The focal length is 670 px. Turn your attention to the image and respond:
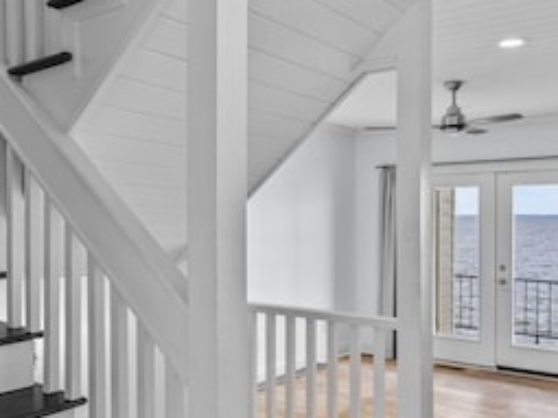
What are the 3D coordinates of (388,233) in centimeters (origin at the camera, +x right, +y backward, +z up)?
(113, -706, -25)

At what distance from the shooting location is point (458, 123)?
4.31m

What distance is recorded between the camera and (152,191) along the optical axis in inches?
110

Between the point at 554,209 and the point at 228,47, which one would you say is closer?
the point at 228,47

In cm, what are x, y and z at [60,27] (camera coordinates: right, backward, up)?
(-70, -211, 58)

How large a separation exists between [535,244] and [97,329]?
542 cm

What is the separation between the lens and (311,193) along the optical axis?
680 centimetres

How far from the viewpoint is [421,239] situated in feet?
8.31

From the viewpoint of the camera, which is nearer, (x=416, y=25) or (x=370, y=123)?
(x=416, y=25)

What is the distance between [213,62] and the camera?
162 centimetres

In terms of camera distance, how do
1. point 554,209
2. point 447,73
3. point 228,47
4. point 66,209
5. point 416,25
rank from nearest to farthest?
point 228,47
point 66,209
point 416,25
point 447,73
point 554,209

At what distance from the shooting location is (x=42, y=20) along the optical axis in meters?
2.18

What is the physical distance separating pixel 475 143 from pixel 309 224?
1824mm

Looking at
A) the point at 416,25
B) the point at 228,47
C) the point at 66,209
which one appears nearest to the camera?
the point at 228,47

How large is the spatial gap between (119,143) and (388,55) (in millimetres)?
1109

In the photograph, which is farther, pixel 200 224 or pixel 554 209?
pixel 554 209

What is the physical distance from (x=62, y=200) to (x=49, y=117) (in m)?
0.32

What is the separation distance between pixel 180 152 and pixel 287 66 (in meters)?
0.53

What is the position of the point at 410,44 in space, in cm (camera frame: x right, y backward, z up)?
(49, -256, 62)

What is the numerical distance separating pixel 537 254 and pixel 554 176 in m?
0.76

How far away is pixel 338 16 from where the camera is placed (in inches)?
93.7

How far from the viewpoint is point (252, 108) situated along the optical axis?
263 cm

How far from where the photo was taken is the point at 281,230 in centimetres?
635
